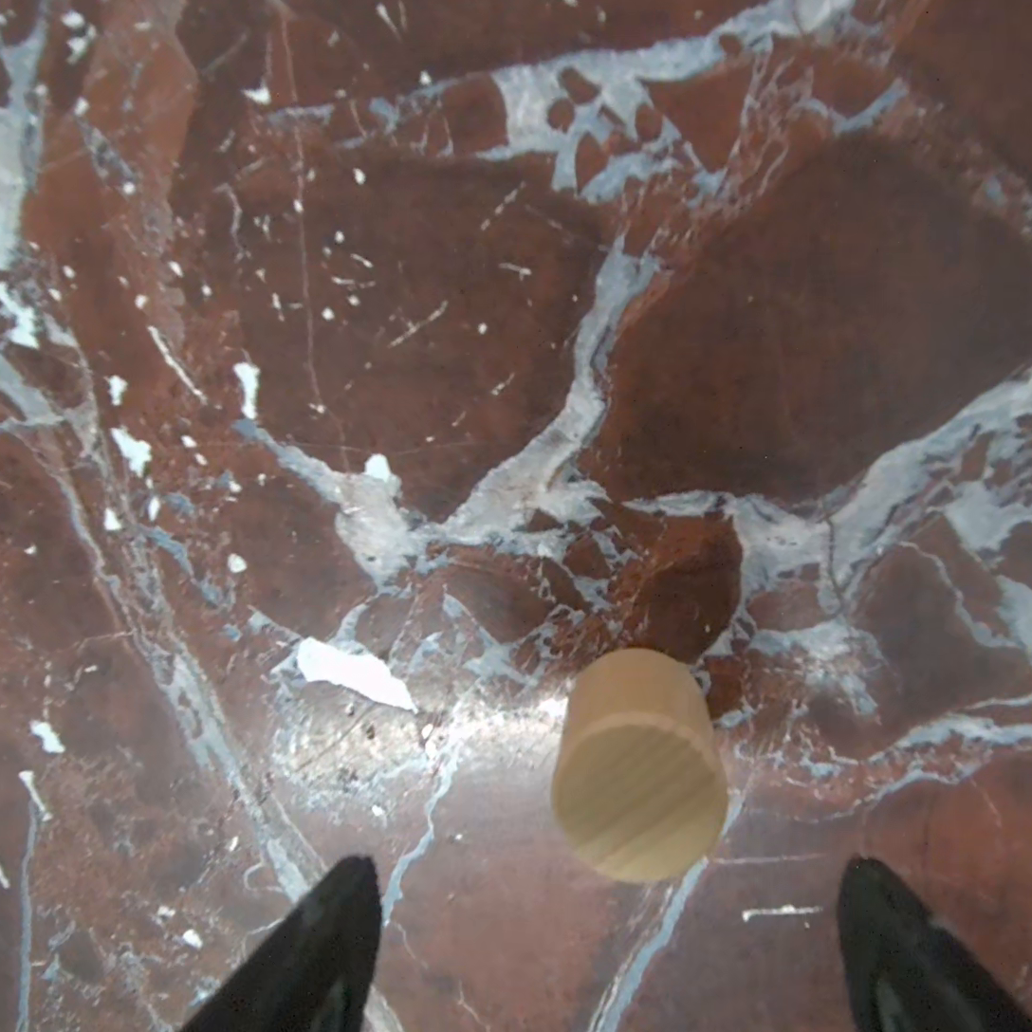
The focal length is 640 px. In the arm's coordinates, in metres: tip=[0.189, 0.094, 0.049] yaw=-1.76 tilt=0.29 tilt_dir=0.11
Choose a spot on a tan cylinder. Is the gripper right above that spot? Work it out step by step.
Tan cylinder: pixel (640, 768)
Where the gripper would land: (602, 822)
Gap right in the image ≈ 0.006 m
Gap up in the image ≈ 0.009 m
Image right, in the arm's axes = (cos(yaw), sin(yaw)) = (cos(-1.76), sin(-1.76)) = (-0.188, -0.982)
Image up, in the arm's axes = (-sin(yaw), cos(yaw)) = (0.982, -0.188)
Move = gap right * image right + gap up * image up = 0.006 * (-0.188, -0.982) + 0.009 * (0.982, -0.188) = (0.008, -0.008) m
Target = tip + move = (0.189, 0.094) + (0.008, -0.008) = (0.197, 0.086) m
Distance to move = sqrt(0.008^2 + (-0.008)^2) = 0.011 m
Lined up (within 0.02 m)? 0.011 < 0.02, so yes
